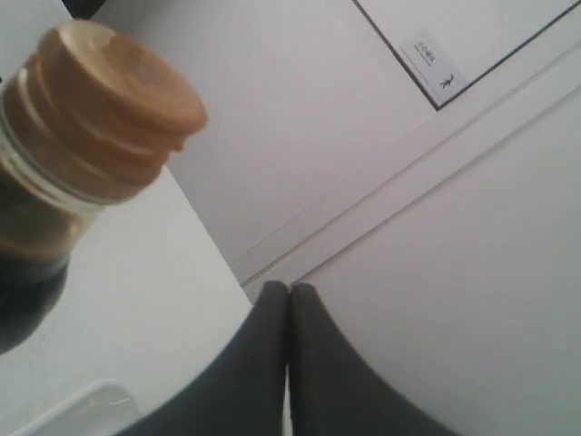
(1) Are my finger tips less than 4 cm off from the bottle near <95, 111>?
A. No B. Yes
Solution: A
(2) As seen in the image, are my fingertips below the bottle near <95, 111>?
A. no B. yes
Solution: B
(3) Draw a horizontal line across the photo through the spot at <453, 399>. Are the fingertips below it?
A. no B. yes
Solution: A
